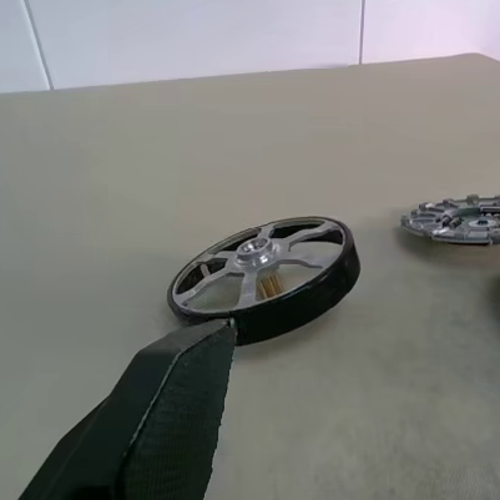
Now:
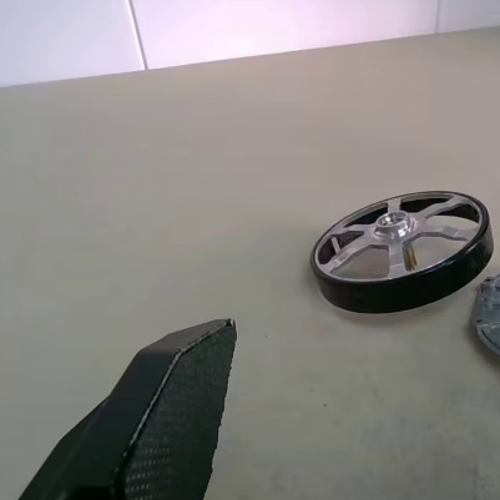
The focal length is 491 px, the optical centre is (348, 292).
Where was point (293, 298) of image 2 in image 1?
[149, 332]
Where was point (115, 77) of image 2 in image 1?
[16, 95]
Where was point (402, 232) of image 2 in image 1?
[264, 259]
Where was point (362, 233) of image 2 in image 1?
[225, 261]
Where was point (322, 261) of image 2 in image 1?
[181, 291]
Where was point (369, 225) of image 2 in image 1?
[233, 252]
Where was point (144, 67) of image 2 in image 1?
[49, 87]
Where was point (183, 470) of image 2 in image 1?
on the gripper
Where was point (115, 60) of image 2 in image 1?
[15, 77]
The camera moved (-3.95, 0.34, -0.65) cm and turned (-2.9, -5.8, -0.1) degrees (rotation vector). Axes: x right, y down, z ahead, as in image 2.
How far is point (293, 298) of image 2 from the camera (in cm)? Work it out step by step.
Match in image 1: (149, 332)
Lens distortion: small
With the camera's turn undone = (149, 332) rotated by (2.9, 5.8, 0.1) degrees = (205, 306)
Disparity in x = 205 - 293 = -88 px
Pixels from centre = 205 - 348 = -143 px
Depth = (focal length * move right - pixels from centre * move ahead) / disparity = (491 * (-3.95) - (-143) * (-0.65)) / (-88) = (-1939.45 - 92.95) / (-88) = -2032.4 / (-88) = 23.1 cm
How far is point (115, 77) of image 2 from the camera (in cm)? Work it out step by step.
Match in image 1: (16, 95)
Lens distortion: too large to triangulate
Depth ≈ 54.5 cm
